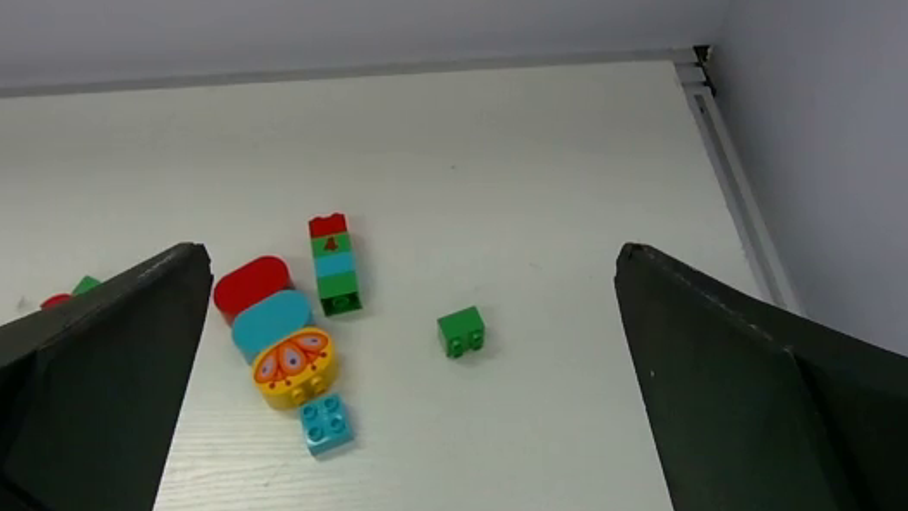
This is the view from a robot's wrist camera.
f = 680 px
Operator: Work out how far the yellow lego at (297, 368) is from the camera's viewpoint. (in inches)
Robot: 19.3
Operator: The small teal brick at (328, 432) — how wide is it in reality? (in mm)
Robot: 31
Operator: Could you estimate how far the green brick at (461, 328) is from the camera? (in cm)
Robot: 50.6
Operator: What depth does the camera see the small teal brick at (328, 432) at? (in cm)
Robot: 47.4
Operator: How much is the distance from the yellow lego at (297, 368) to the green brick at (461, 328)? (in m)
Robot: 0.123
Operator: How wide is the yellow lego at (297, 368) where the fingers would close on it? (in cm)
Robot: 5.9
